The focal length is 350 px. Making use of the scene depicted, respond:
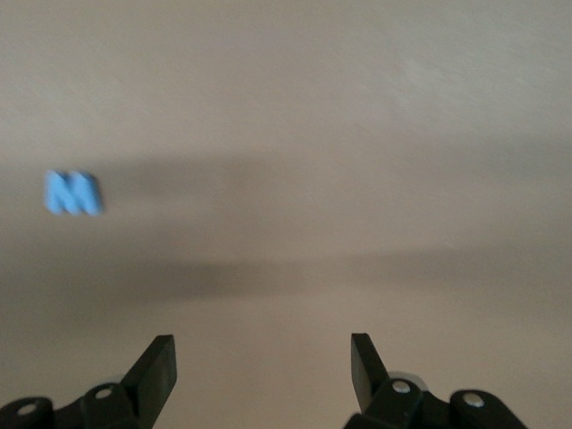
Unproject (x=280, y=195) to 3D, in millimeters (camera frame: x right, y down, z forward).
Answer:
(-4, -15, 277)

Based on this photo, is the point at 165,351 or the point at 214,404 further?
the point at 214,404

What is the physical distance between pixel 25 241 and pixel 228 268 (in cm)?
17.4

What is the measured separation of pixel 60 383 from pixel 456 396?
0.364m

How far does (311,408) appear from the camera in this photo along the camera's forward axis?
1.071 ft

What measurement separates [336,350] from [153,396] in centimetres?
21.3

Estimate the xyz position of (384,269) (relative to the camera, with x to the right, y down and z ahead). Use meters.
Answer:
(0.081, 0.045, 0.289)

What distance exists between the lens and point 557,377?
308mm

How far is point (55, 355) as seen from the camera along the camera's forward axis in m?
0.323

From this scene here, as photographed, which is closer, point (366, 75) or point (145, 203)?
point (366, 75)

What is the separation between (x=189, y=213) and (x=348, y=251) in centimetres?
13.2

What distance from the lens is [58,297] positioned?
12.15 inches

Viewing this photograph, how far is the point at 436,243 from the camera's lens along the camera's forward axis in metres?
0.282

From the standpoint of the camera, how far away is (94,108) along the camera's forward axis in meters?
0.266

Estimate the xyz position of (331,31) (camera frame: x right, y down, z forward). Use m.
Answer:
(0.032, -0.129, 0.247)

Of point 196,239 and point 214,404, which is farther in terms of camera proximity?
point 214,404

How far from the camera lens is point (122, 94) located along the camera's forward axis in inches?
10.33

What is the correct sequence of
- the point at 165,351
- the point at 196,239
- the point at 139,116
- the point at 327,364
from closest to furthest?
the point at 165,351 → the point at 139,116 → the point at 196,239 → the point at 327,364

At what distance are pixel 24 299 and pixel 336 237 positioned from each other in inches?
11.06

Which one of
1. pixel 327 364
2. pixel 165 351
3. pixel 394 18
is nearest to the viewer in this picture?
pixel 165 351

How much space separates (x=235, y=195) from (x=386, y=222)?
0.121 m

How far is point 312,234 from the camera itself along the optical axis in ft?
0.931

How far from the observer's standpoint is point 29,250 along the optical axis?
29.8 cm
